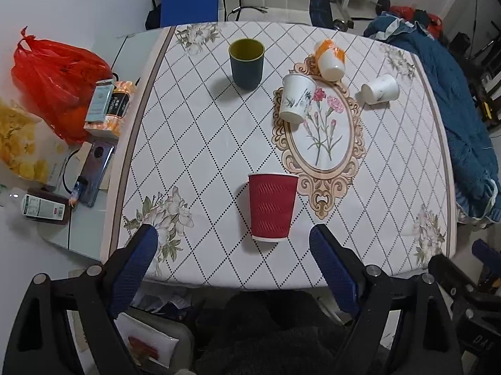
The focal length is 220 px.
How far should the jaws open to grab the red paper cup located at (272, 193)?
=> 71 mm
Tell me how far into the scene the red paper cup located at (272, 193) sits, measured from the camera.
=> 334 mm
